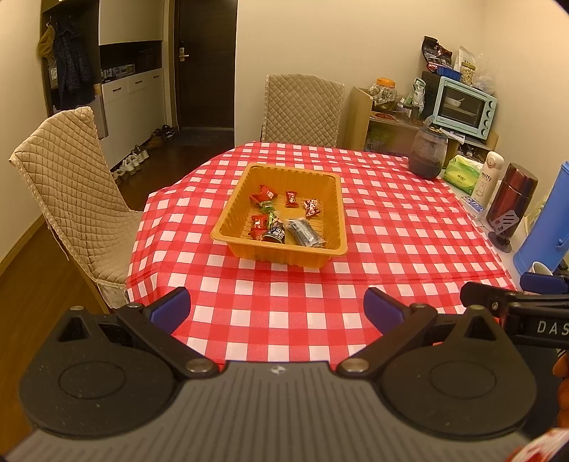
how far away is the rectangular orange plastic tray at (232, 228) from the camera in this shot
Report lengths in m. 0.464m
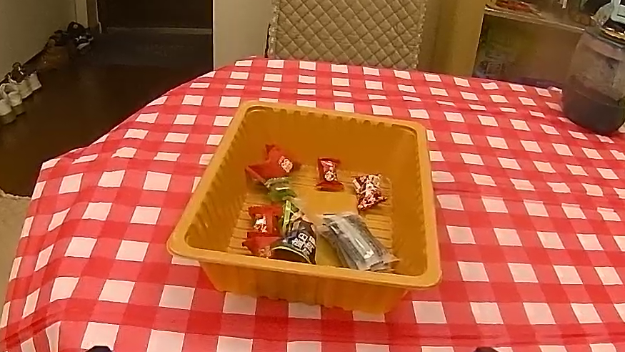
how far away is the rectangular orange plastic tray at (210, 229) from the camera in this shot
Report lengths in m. 0.469m
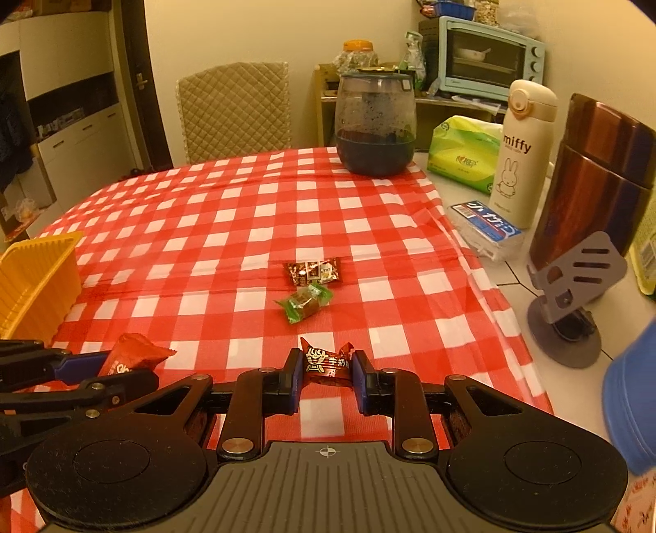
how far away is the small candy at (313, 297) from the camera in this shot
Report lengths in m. 0.245m
